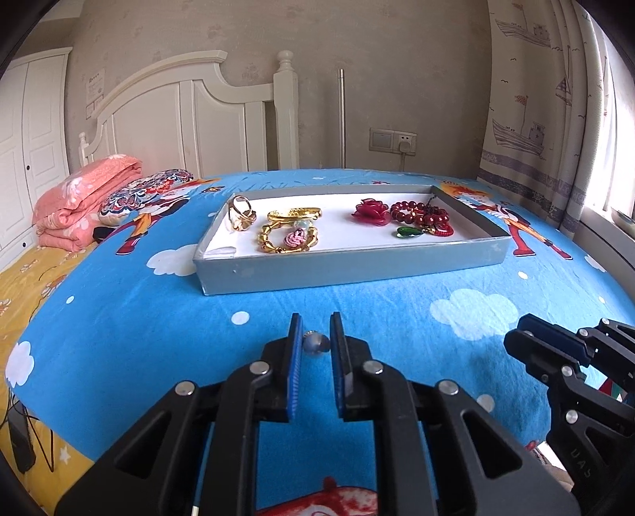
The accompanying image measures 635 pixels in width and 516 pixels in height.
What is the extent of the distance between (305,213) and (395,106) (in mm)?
740

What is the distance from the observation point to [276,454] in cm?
8.4

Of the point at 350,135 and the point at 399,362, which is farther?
the point at 350,135

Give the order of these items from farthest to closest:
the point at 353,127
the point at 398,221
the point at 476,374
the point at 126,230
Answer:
the point at 353,127
the point at 126,230
the point at 398,221
the point at 476,374

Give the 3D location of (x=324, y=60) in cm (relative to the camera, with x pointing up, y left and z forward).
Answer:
(73.4, -2.7, 67.4)

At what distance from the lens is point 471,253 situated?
19.0 cm

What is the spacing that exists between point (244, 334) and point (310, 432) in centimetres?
7.6

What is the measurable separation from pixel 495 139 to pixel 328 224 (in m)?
0.63

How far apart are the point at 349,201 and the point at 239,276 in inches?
7.87

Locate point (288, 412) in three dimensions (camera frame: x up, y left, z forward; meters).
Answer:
(-0.048, 0.009, 0.067)

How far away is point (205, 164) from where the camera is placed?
0.91m

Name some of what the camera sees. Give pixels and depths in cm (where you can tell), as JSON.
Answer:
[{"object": "blue cartoon cloth", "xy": [159, 318], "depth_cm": 15.5}, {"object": "pearl earring", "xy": [316, 342], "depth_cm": 11.8}, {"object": "curtain", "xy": [536, 99]}, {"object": "white headboard", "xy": [179, 107], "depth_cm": 78.6}, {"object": "green stone", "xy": [409, 232], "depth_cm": 24.7}, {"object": "red bead bracelet", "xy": [421, 212]}]

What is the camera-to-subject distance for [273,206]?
30.6 centimetres

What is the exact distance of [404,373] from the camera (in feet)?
0.39

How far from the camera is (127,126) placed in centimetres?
84.6

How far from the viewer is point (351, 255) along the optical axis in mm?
173

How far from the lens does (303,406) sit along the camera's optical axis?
0.11 meters

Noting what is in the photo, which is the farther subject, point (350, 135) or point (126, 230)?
point (350, 135)
